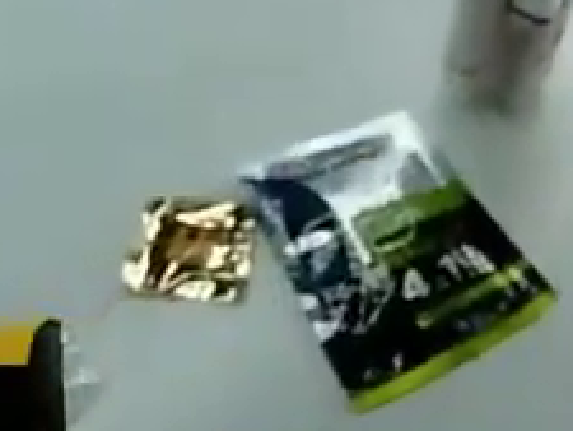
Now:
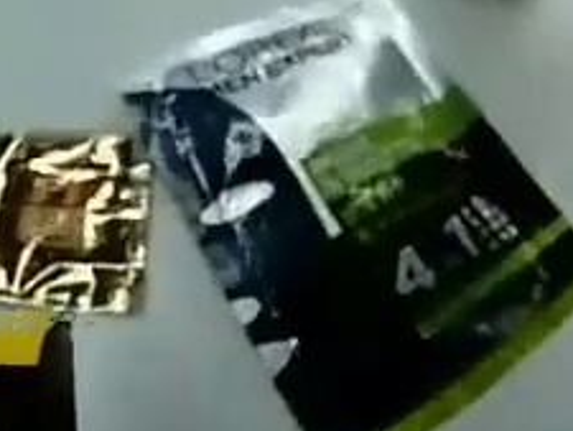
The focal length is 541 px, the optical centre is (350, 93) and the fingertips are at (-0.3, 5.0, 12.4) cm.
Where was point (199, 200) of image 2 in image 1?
[284, 240]
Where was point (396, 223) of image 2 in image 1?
[408, 257]
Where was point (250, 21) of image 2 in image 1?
[320, 137]
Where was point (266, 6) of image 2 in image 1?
[330, 127]
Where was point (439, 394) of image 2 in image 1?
[429, 360]
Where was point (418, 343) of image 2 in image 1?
[417, 329]
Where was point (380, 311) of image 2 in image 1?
[392, 308]
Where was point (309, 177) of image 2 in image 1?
[355, 229]
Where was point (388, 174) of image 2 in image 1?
[405, 229]
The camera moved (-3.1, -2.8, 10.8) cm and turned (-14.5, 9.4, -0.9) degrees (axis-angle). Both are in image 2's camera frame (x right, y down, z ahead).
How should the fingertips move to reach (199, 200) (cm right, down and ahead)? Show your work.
In image 1: (284, 240)
Lens distortion: small
Corrected for the turn = (284, 240) rotated by (14.5, -9.4, 0.9) degrees = (194, 100)
Parallax in y = 100 − 200 = -100 px
Pixels from centre = 100 − 93 = 7 px
Depth = (focal length × move down − pixels from centre × move ahead) / parallax = (541 × (-2.8) − 7 × 10.8) / (-100) = (-1514.8 − 75.6) / (-100) = -1590.4 / (-100) = 15.9 cm
Right of the camera ≈ -4.6 cm
Down from the camera ≈ 3.3 cm
Offset = (right, down, depth) − fingertips = (-4.6, 3.3, 15.9) − (-0.3, 5.0, 12.4) = (-4.3, -1.7, 3.5) cm
Between the fingers? no
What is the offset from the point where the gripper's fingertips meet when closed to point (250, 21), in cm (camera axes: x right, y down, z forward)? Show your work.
In image 1: (320, 137)
Lens distortion: too large to triangulate
Depth by eye ≈ 21.3 cm
Right of the camera = (x − centre x) × depth / focal length = (250 − 350) × 21.3 / 541 = -3.9 cm
Down from the camera = (y − centre y) × depth / focal length = (21 − 93) × 21.3 / 541 = -2.8 cm
Offset = (right, down, depth) − fingertips = (-3.9, -2.8, 21.3) − (-0.3, 5.0, 12.4) = (-3.6, -7.8, 8.9) cm
Between the fingers? no
